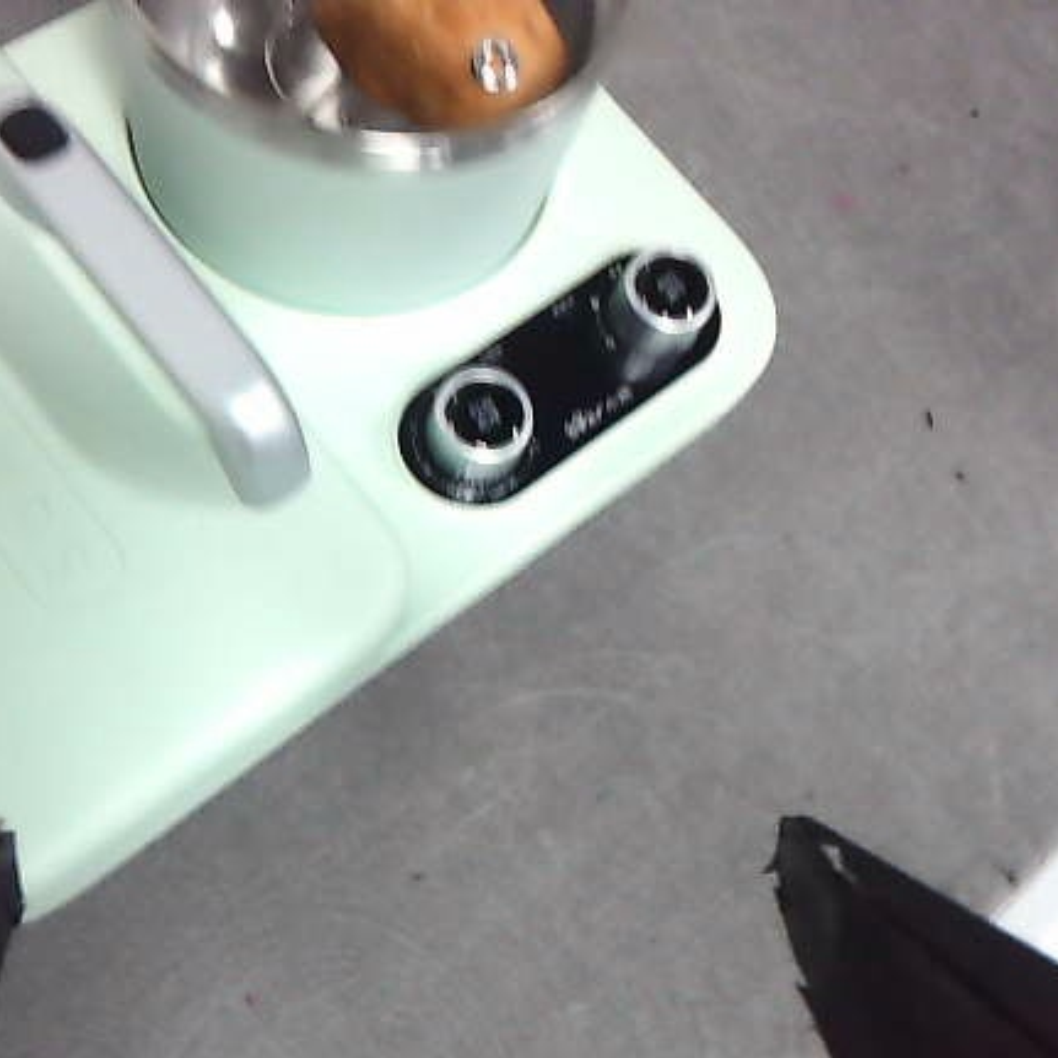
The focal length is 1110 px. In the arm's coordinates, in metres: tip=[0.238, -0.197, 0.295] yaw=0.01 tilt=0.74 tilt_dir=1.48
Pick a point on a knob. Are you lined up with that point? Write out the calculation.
Knob: at (482, 411)
Going straight down, the gripper lands at: (331, 978)
Offset right in the image ≈ 0.044 m
Offset up in the image ≈ 0.168 m
Image right, in the arm's axes = (cos(yaw), sin(yaw)) = (cos(0.01), sin(0.01)) = (1.000, 0.010)
Image up, in the arm's axes = (-sin(yaw), cos(yaw)) = (-0.010, 1.000)
Move = offset right * image right + offset up * image up = 0.044 * (1.000, 0.010) + 0.168 * (-0.010, 1.000) = (0.042, 0.168) m
Target = tip + move = (0.238, -0.197) + (0.042, 0.168) = (0.280, -0.029) m
Length of the move = sqrt(0.042^2 + 0.168^2) = 0.173 m
Lined up (within 0.02 m)? 0.173 >= 0.02, so no
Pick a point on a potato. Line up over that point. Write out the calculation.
Potato: at (406, 50)
Going straight down, the gripper lands at: (331, 978)
Offset right in the image ≈ 0.015 m
Offset up in the image ≈ 0.255 m
Image right, in the arm's axes = (cos(yaw), sin(yaw)) = (cos(0.01), sin(0.01)) = (1.000, 0.010)
Image up, in the arm's axes = (-sin(yaw), cos(yaw)) = (-0.010, 1.000)
Move = offset right * image right + offset up * image up = 0.015 * (1.000, 0.010) + 0.255 * (-0.010, 1.000) = (0.012, 0.255) m
Target = tip + move = (0.238, -0.197) + (0.012, 0.255) = (0.250, 0.058) m
Length of the move = sqrt(0.012^2 + 0.255^2) = 0.255 m
Already lined up (within 0.02 m)? 0.255 >= 0.02, so no
